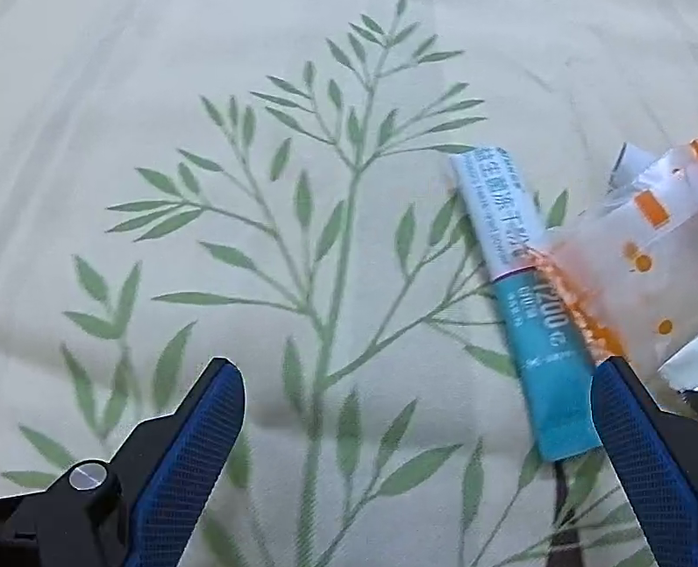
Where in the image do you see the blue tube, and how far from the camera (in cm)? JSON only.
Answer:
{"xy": [537, 336], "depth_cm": 12.7}

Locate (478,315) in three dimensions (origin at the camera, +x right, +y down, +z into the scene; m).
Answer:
(0.034, 0.009, 0.140)

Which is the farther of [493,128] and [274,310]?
[493,128]

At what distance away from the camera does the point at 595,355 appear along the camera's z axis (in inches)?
4.78

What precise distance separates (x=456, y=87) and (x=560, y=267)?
0.094 m

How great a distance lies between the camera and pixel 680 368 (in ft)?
0.374

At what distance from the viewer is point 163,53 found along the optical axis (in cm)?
22.0

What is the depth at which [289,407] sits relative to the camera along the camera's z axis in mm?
131

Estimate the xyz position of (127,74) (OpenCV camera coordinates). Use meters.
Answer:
(-0.101, -0.090, 0.214)

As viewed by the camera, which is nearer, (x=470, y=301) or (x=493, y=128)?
(x=470, y=301)

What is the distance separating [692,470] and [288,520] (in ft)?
0.282

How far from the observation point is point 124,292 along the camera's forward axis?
0.153 meters

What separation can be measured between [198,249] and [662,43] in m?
0.216

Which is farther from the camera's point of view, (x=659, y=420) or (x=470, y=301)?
(x=470, y=301)

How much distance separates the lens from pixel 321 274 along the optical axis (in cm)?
15.1

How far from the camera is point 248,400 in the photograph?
0.437 ft

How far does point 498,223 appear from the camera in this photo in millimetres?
144

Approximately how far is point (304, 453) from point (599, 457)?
70mm
